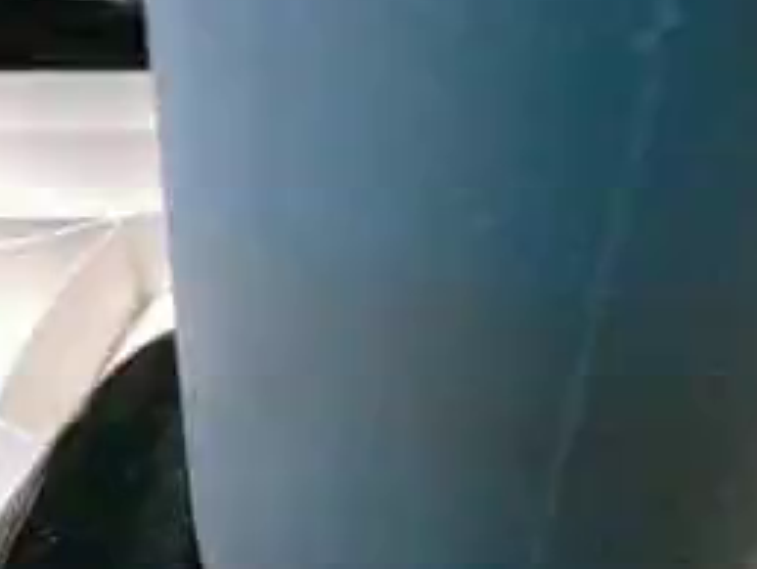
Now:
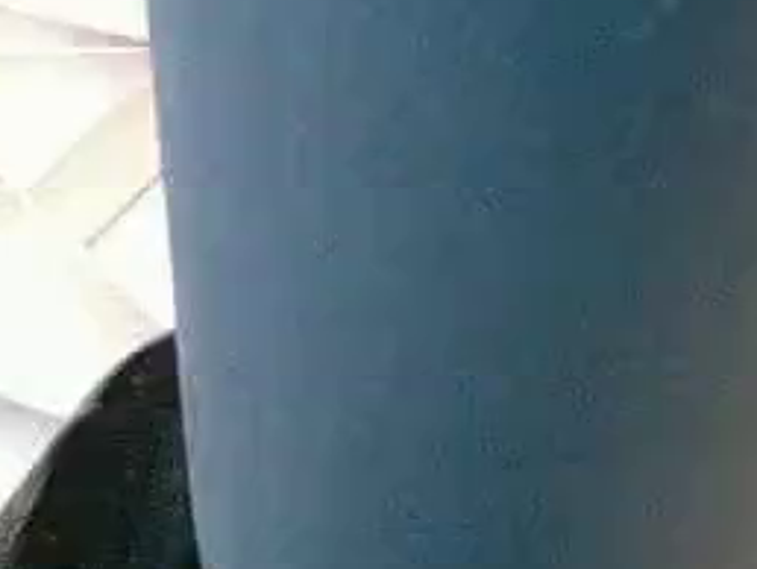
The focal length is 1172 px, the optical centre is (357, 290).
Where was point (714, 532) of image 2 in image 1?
on the gripper
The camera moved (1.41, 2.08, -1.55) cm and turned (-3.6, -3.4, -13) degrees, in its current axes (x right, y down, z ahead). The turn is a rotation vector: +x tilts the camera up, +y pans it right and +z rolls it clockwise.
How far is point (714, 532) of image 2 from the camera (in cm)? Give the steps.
Match in image 1: it moves with the camera, so can't triangulate
Estimated depth ≈ 6.1 cm
